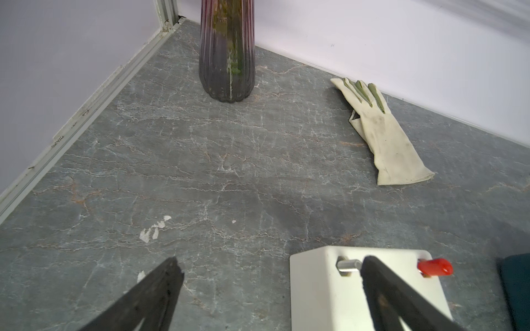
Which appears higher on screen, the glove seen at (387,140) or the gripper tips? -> the glove seen at (387,140)
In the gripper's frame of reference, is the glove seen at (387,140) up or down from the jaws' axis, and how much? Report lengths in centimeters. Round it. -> down by 5 centimeters
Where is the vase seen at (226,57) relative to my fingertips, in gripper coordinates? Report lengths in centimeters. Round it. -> left by 6 centimeters, up by 9 centimeters, forward by 27 centimeters
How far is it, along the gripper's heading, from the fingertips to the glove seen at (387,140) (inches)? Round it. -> 12 inches
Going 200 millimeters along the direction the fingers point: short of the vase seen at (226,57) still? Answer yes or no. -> yes
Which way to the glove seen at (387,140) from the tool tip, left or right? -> right
